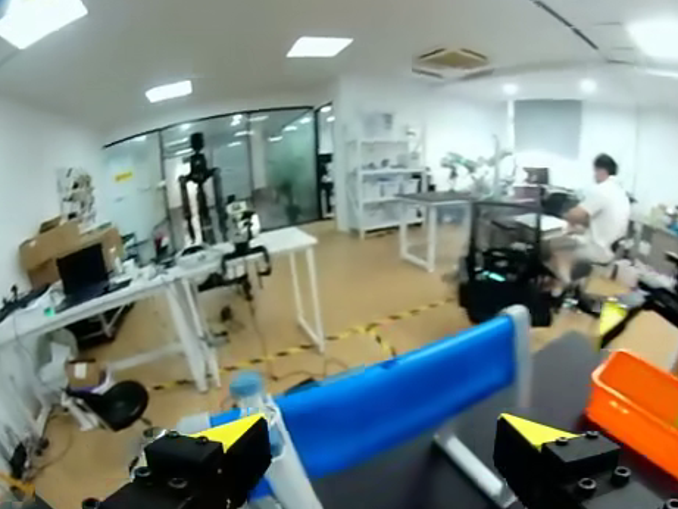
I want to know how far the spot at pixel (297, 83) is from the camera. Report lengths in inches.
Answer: Roughly 181.9 in.
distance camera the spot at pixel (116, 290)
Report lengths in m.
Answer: The camera is 1.358 m from the spot at pixel (116, 290).
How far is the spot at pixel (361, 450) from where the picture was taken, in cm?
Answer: Maybe 19.4 cm.
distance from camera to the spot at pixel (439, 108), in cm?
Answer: 486.6 cm, roughly.
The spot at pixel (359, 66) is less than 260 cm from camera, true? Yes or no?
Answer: No
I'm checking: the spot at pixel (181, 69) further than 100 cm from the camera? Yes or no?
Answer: Yes
